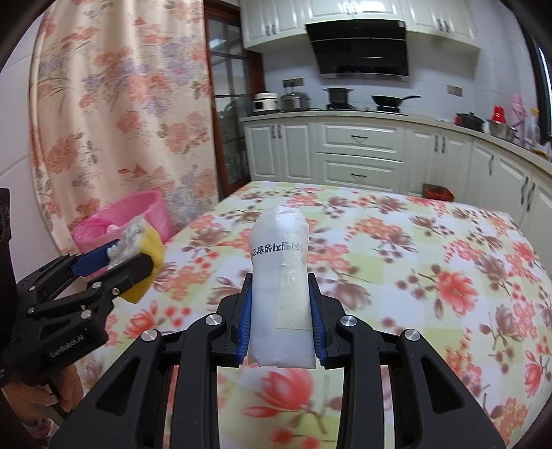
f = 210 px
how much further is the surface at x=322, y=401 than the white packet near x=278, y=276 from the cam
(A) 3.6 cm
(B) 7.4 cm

A

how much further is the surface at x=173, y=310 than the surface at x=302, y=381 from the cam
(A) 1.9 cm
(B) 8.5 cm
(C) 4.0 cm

B

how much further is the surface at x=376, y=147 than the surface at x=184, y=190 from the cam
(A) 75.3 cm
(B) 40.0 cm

A

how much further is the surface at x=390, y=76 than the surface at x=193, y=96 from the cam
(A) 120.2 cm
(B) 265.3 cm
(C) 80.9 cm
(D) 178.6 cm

C

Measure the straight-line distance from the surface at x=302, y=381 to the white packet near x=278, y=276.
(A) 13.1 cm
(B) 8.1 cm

A

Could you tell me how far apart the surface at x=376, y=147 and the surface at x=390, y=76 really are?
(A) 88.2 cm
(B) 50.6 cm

A

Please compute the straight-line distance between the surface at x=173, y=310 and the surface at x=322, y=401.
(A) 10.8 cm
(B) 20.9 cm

B

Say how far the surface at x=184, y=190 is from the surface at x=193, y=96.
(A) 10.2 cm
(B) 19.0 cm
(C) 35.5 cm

C

